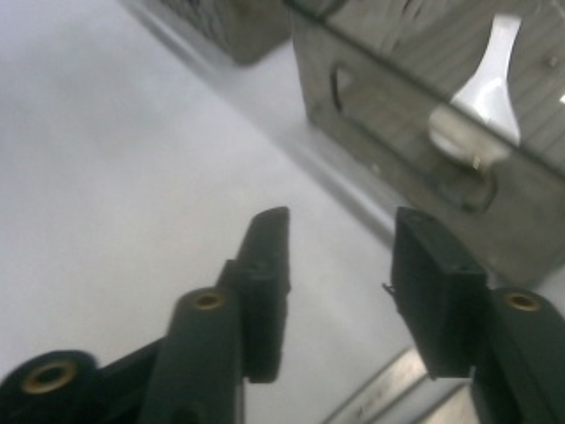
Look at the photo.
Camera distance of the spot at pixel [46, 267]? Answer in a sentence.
It's about 0.208m away.
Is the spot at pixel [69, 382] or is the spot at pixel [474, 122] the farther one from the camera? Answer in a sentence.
My answer is the spot at pixel [474, 122].
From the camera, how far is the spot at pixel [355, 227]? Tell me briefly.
Around 0.189m.
